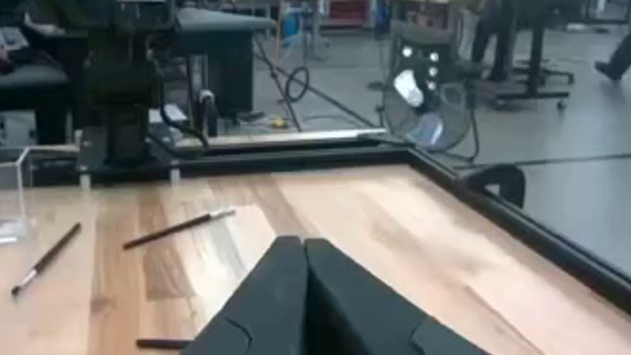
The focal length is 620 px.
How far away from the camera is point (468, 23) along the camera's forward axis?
4708 millimetres

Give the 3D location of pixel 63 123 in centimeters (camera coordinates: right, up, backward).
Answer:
(-45.4, 9.8, -107.1)

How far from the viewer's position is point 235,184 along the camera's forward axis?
2.426ft

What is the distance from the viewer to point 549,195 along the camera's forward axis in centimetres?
315.6

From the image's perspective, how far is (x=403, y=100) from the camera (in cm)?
365.1

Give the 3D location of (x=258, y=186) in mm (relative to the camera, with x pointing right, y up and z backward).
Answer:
(-70, -10, -736)

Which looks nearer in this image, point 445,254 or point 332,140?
point 445,254

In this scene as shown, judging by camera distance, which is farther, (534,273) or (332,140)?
(332,140)

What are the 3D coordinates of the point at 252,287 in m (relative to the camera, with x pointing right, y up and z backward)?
(-0.009, -0.015, -0.084)

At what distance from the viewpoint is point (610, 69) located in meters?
5.293

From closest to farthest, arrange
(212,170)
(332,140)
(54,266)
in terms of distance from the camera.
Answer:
(54,266) < (212,170) < (332,140)

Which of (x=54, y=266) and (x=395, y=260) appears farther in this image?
(x=395, y=260)

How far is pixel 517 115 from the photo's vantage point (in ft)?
15.081

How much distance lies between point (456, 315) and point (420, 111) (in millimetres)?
3187

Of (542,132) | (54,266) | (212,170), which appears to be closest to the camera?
(54,266)

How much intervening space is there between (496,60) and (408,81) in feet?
4.519

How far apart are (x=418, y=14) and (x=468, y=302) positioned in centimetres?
454.6

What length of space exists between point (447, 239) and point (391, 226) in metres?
0.056

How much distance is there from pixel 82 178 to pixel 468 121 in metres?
3.179

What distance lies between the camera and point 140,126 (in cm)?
72.8

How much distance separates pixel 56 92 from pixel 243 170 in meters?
0.472

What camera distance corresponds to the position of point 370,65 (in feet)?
15.726

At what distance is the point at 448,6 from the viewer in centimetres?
462.5
